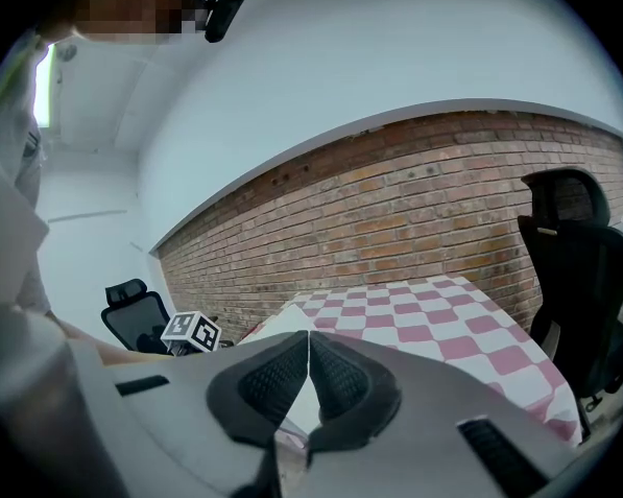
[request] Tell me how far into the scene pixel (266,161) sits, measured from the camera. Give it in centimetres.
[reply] 66.1 cm
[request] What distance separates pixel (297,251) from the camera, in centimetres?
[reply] 83.0 cm
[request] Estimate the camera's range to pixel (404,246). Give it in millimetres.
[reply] 625 mm
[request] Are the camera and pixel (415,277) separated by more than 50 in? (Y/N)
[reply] N
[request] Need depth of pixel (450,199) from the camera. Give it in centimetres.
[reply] 51.7 cm
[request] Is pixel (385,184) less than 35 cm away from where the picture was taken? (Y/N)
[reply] N
